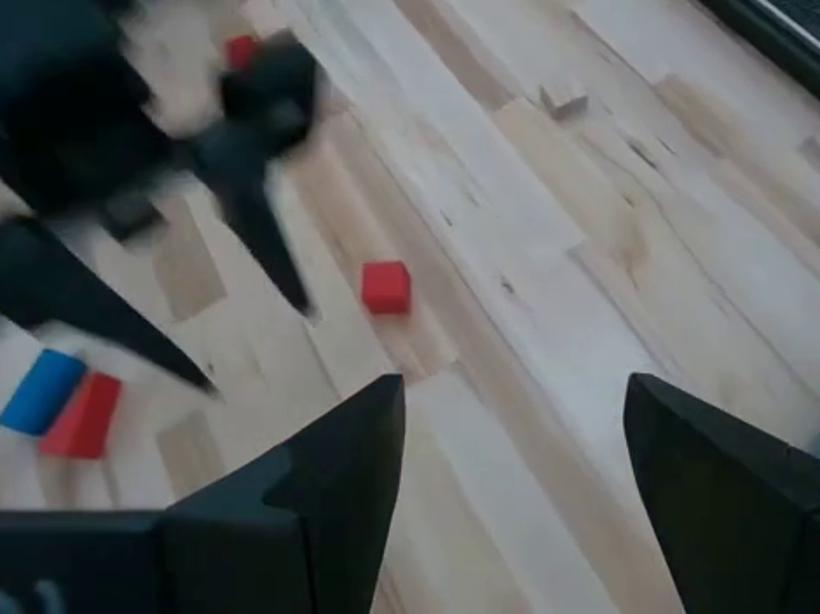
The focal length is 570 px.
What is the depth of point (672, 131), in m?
0.46
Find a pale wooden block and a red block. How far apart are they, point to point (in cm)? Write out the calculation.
Pale wooden block: pixel (560, 89), depth ≈ 48.3 cm
Red block: pixel (77, 433), depth ≈ 39.5 cm
Gap in the image plane ≈ 44.7 cm
Depth gap = 48.3 - 39.5 = 8.8 cm
Total distance = √(gap in the image plane² + depth gap²) = √(44.7² + 8.8²) = 45.6 cm
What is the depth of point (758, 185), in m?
0.43
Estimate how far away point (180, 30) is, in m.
0.59
